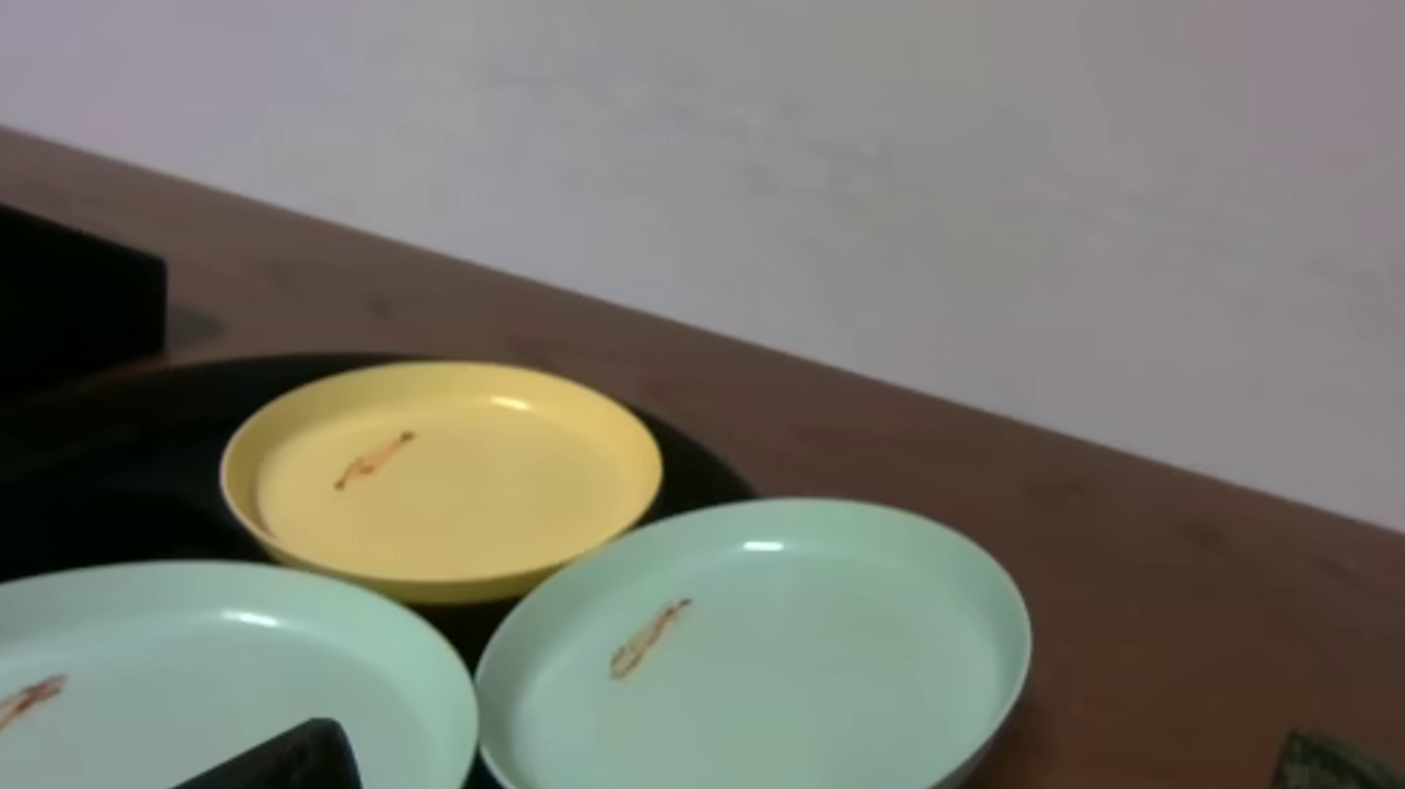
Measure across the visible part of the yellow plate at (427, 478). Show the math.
Real size: about 18.0 cm
Opposite edges: (222, 482), (659, 482)
Size in pixels = 659 - 222 = 437 px
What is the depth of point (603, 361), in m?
0.579
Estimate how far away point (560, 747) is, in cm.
29.4
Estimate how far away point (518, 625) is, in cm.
33.4
